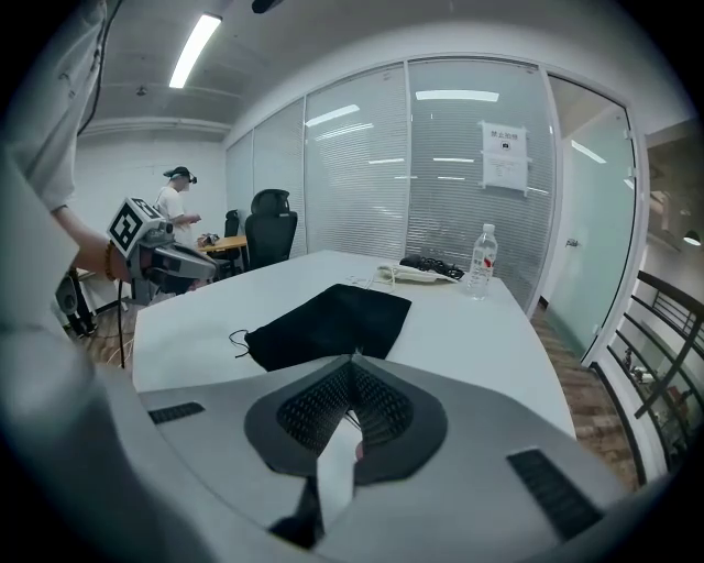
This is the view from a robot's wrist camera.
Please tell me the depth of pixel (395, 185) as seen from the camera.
1.173 m
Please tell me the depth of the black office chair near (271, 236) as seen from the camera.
0.994 m
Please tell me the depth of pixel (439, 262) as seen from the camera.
0.609 m
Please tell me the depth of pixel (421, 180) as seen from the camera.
1.070 m
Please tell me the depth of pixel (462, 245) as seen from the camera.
1.076 m
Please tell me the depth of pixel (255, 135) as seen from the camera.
1.719 m
